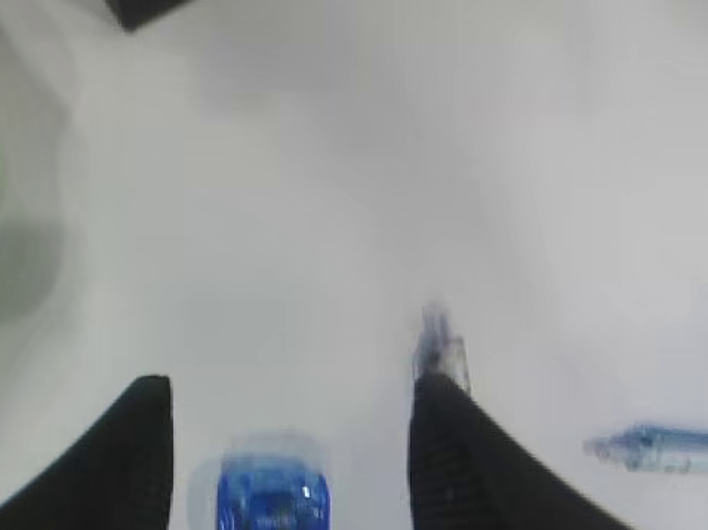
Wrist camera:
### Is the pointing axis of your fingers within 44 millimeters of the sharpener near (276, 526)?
no

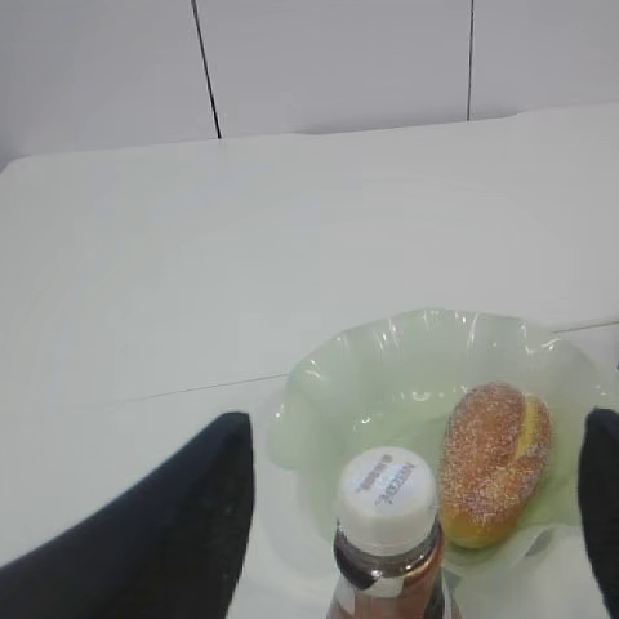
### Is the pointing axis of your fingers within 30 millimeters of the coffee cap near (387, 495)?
no

